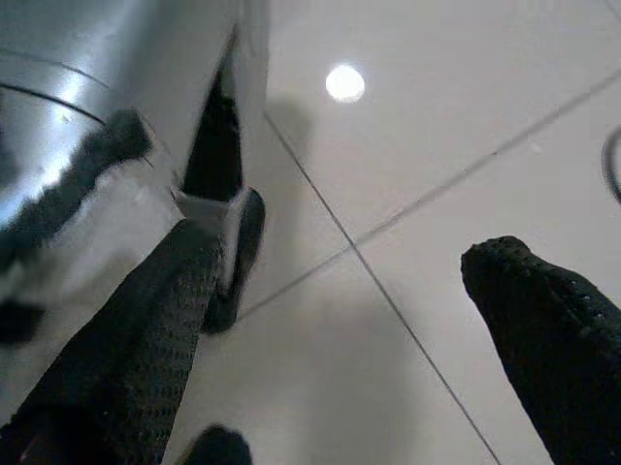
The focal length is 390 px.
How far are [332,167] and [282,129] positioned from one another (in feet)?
0.307

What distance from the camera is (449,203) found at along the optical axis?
1.859 ft

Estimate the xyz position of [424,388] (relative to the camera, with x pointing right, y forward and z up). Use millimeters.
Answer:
(153, 520, -209)

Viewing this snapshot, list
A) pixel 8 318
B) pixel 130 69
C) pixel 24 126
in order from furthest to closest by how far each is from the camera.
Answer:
pixel 130 69 → pixel 24 126 → pixel 8 318

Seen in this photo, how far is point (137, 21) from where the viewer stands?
143 mm

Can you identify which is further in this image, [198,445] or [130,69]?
[198,445]

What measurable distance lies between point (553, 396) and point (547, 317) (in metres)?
0.014

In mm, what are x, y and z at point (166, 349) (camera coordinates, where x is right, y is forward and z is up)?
(-26, 70, -21)

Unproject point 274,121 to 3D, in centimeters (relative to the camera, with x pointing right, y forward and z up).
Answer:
(-5.4, 58.1, 16.5)

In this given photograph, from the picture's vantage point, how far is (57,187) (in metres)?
0.100

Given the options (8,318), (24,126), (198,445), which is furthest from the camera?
(198,445)

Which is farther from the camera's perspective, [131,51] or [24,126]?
[131,51]

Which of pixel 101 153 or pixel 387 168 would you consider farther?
pixel 387 168

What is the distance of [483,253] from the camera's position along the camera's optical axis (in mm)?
95

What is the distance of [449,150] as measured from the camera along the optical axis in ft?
1.910

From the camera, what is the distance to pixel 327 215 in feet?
1.833

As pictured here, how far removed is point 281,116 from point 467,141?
0.925 feet

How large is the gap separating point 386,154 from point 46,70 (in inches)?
19.72

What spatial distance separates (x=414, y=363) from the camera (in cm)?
52.5

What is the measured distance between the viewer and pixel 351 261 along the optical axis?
21.59 inches

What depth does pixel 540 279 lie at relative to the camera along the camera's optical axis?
75 millimetres

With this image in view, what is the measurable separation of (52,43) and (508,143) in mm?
606

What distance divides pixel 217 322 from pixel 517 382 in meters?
0.455
